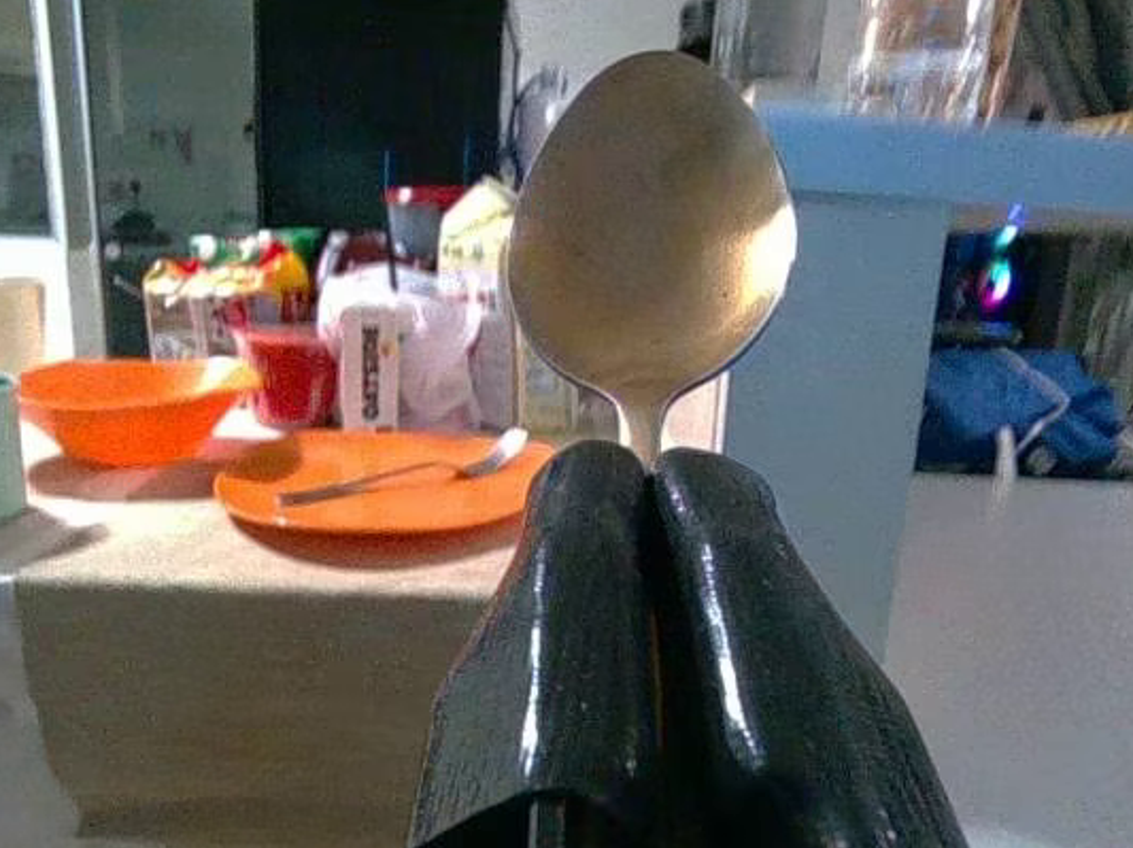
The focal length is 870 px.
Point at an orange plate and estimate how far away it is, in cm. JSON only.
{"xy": [385, 487], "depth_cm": 57.0}
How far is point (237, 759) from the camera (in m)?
0.446
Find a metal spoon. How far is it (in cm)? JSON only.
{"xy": [653, 239], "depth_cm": 13.3}
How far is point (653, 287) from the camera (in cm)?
13.1
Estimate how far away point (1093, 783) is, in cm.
42.0
